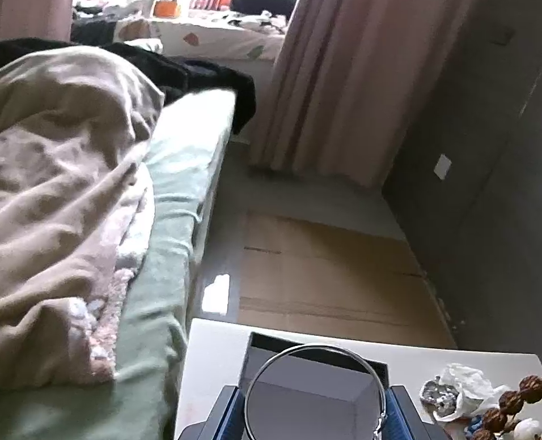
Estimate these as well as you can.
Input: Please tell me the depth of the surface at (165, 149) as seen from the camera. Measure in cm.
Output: 60.4 centimetres
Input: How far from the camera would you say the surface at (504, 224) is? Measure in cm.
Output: 85.2 centimetres
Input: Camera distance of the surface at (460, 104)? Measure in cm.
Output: 118.1 centimetres
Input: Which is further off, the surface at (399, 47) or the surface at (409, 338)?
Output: The surface at (399, 47)
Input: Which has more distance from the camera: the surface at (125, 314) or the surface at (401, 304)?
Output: The surface at (401, 304)
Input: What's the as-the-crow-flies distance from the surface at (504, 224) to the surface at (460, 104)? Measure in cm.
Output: 58.0 centimetres
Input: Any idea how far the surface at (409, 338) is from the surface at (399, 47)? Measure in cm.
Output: 117.6 centimetres
